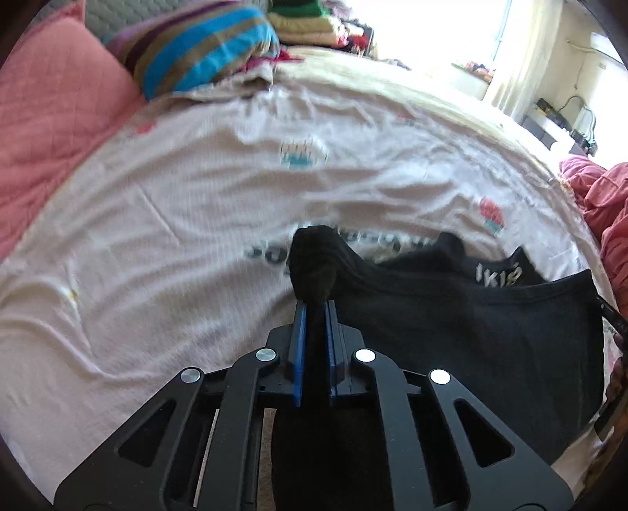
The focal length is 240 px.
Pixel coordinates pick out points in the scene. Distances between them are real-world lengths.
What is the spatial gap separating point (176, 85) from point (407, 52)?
8.143 feet

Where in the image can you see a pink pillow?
[59, 110]

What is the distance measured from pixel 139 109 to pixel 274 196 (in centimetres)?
42.1

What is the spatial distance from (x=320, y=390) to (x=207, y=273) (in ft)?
0.38

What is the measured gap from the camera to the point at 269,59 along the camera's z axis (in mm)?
614

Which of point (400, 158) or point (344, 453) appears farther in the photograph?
point (400, 158)

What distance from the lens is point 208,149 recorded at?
0.26 m

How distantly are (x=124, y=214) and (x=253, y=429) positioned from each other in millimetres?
245

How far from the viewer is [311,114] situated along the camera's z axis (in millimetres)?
355

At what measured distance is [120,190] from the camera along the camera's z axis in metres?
0.20

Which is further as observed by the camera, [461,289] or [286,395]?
[461,289]

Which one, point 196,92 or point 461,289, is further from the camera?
point 196,92

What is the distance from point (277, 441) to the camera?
9.5 centimetres

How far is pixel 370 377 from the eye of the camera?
6.7 centimetres

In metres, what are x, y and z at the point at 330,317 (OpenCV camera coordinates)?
(0.007, 0.028, 0.100)

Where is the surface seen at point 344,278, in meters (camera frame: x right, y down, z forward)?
(0.018, 0.017, 0.145)

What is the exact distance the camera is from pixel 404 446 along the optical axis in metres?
0.04

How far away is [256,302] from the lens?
16.5 cm
